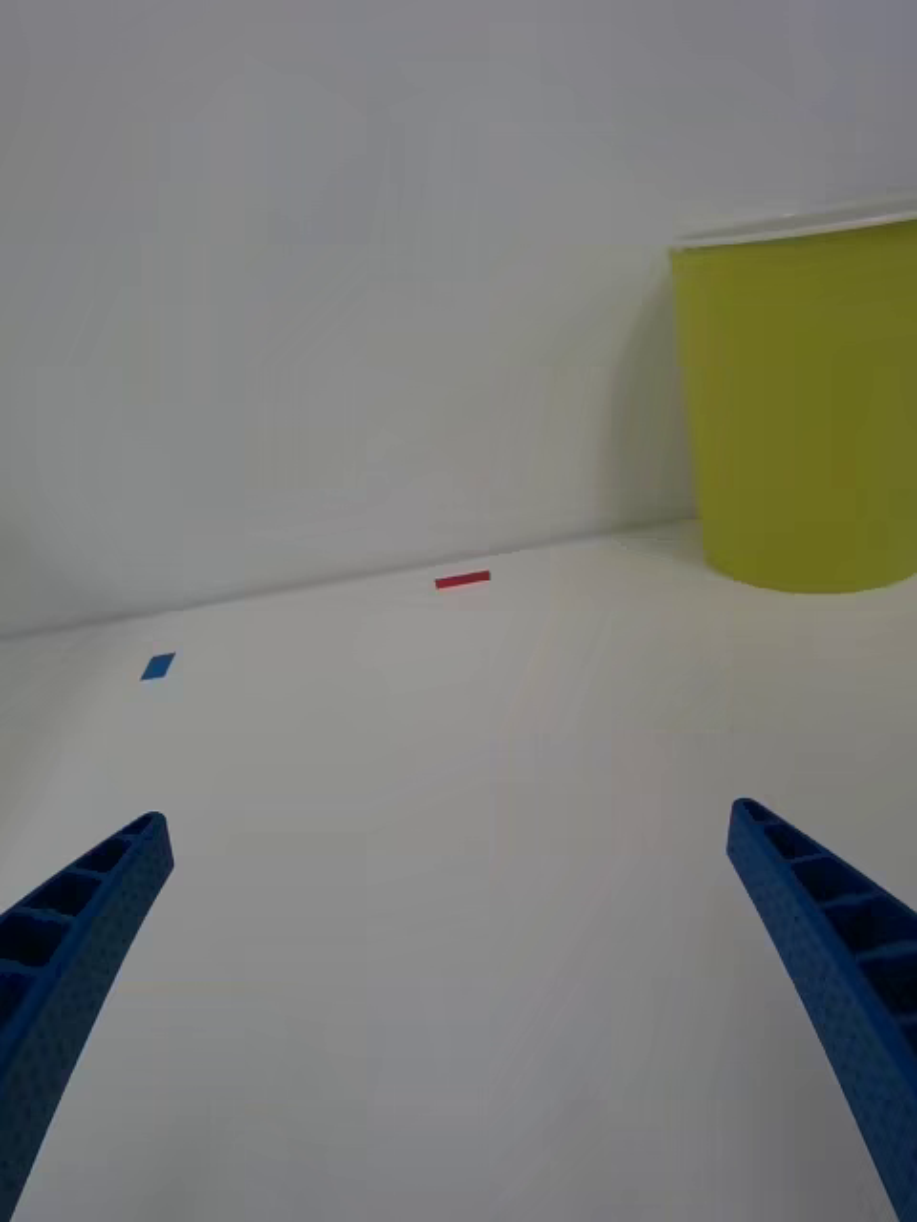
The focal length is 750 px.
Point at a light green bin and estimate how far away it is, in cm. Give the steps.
Location: (803, 400)
Endpoints: (792, 225), (814, 593)
Apparent size = √((814 - 792)² + (593 - 225)²) = 369 px
True size ≈ 23.3 cm
Distance = focal length × true size / apparent size = 750 × 23.3 / 369 = 47.4 cm
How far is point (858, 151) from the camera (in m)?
0.538
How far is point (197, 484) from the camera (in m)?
0.621
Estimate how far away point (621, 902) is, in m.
0.311
